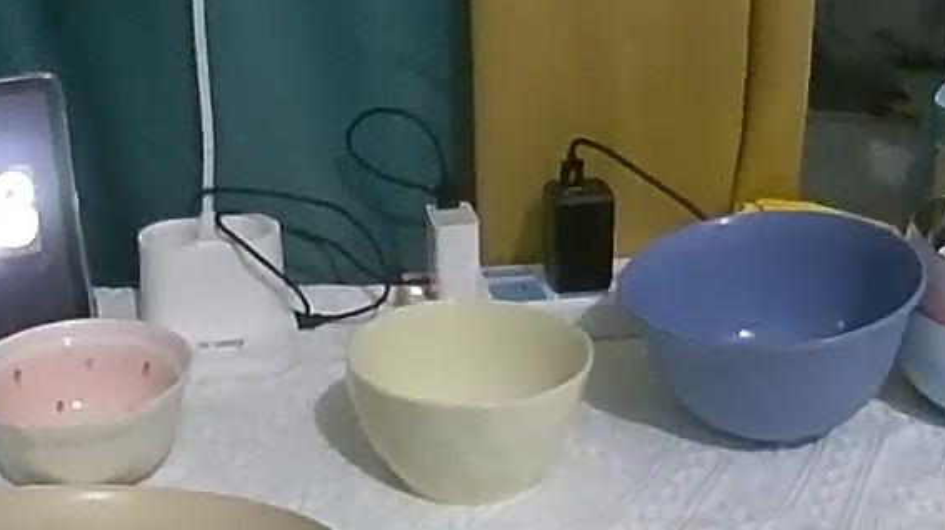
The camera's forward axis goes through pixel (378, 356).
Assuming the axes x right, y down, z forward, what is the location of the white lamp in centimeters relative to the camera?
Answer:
(-10.3, -2.3, 62.8)
